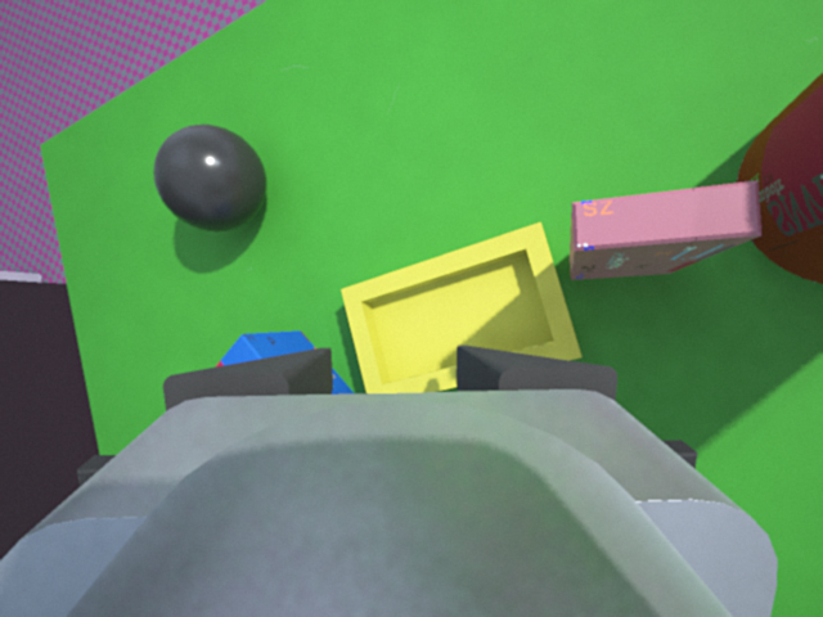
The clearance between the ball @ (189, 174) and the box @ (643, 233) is 5.4 in.
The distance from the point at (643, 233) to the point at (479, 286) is 3.6 in.
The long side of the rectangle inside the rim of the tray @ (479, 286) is 2.8 in.
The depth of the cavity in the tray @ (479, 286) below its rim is 0.4 in.
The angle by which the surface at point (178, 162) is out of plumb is 81°.
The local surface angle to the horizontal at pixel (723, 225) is 0°.
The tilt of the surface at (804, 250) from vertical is 0°.
